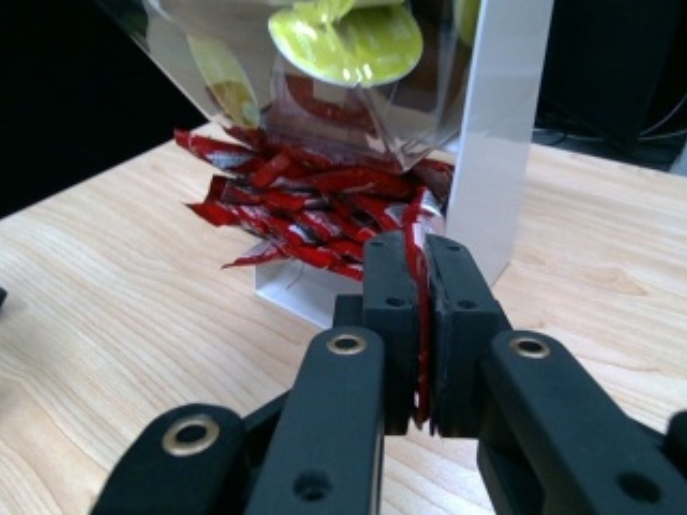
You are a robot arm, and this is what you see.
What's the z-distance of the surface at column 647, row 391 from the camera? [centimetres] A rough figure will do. I'd estimate 24 centimetres.
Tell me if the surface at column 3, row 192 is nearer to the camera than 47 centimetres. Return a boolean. false
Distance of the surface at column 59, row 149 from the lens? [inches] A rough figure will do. It's about 35 inches away.
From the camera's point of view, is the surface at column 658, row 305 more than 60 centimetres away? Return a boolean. false
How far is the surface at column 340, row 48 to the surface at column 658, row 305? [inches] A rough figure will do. It's about 10 inches.
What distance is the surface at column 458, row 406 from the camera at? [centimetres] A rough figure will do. Roughly 8 centimetres.
